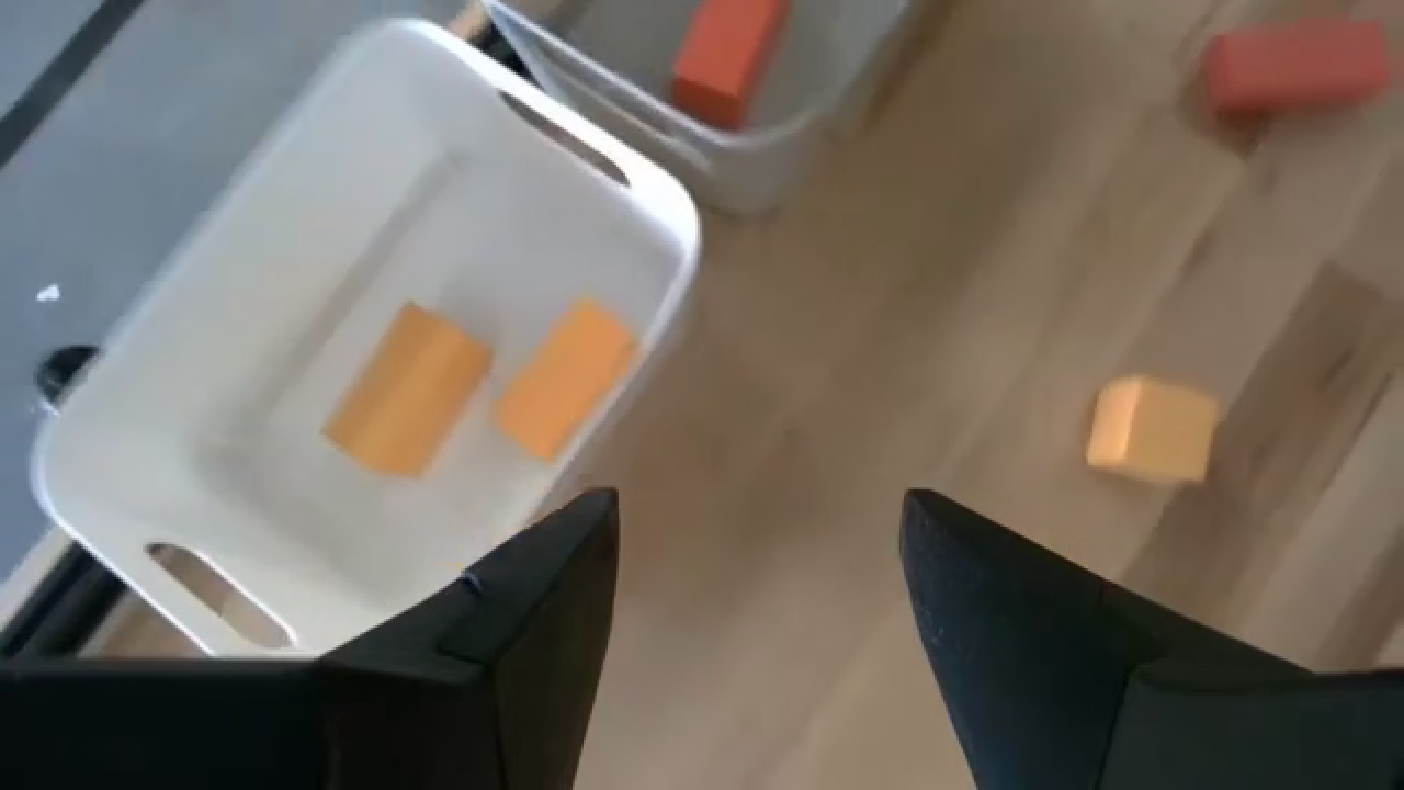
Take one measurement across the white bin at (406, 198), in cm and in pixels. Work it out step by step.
Real size ≈ 19.7 cm
Opposite edges: (174, 619), (571, 114)
Size in pixels = √((571 − 174)² + (619 − 114)²) = 642 px
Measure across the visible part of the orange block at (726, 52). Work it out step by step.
Real size ≈ 3.2 cm
Opposite edges: (687, 37), (765, 68)
Size in pixels = √((765 − 687)² + (68 − 37)²) = 84 px
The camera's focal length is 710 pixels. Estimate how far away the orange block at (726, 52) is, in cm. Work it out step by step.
Depth = focal length × real size / size in pixels = 710 × 3.2 / 84 = 27.0 cm
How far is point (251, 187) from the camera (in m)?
0.230
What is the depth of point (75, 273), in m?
1.167
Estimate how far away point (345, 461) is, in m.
0.289
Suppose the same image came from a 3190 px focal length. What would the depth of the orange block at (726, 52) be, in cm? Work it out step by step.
Depth = focal length × real size / size in pixels = 3190 × 3.2 / 84 = 121.5 cm
